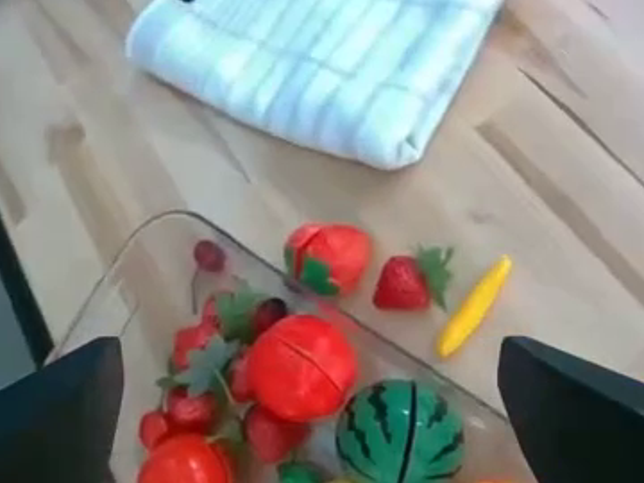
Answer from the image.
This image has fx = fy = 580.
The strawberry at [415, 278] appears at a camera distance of 12.9 in.
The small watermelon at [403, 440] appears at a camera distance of 10.5 in.
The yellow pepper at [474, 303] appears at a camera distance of 13.0 in.
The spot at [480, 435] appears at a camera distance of 12.5 in.
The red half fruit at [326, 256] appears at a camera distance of 13.0 in.
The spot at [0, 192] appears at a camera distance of 18.3 in.
